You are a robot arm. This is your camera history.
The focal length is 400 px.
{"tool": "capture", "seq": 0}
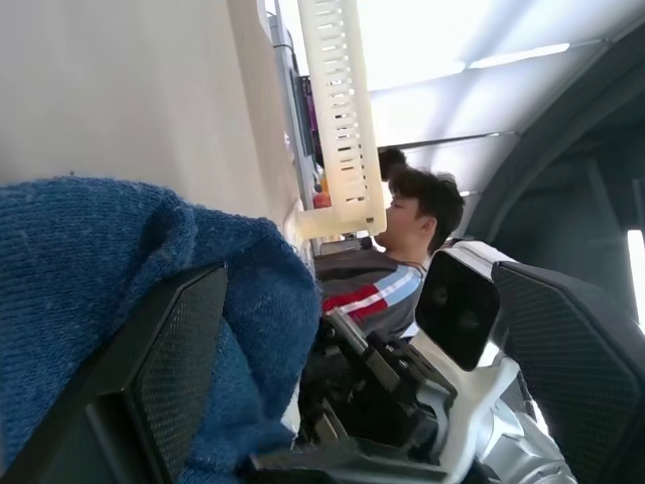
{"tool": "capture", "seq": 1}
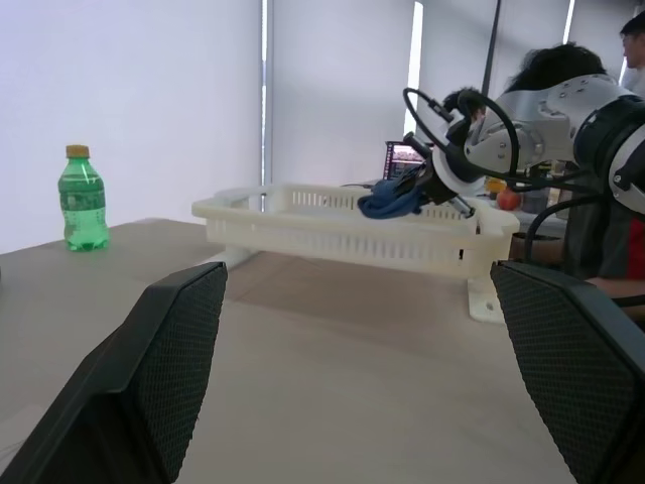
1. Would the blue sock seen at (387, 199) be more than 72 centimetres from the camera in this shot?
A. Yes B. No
B
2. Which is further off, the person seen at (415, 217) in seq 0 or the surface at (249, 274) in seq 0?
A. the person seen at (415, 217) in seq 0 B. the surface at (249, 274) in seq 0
A
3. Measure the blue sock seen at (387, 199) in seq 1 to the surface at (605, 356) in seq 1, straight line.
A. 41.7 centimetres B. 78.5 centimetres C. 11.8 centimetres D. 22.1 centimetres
A
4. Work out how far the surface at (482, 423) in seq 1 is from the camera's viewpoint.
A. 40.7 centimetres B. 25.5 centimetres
B
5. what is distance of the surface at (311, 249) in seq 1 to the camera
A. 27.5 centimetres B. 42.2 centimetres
B
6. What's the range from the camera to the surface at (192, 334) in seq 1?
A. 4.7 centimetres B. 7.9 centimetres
B
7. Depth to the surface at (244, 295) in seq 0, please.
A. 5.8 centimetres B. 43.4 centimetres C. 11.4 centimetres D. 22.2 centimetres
C
